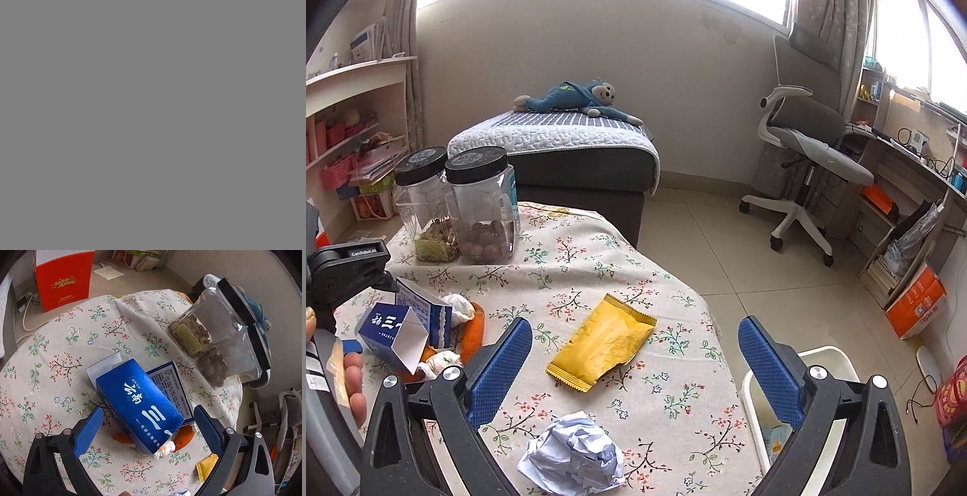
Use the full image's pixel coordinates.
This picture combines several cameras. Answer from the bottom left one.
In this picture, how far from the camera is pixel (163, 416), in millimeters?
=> It's roughly 123 millimeters from the lens.
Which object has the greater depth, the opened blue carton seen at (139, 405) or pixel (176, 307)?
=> Pixel (176, 307) is further away.
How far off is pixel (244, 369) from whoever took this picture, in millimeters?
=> Maybe 166 millimeters.
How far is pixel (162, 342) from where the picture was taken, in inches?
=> Around 8 inches.
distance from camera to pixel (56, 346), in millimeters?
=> 139 millimeters or so.
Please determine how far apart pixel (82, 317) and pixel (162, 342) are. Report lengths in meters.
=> approx 0.16 meters
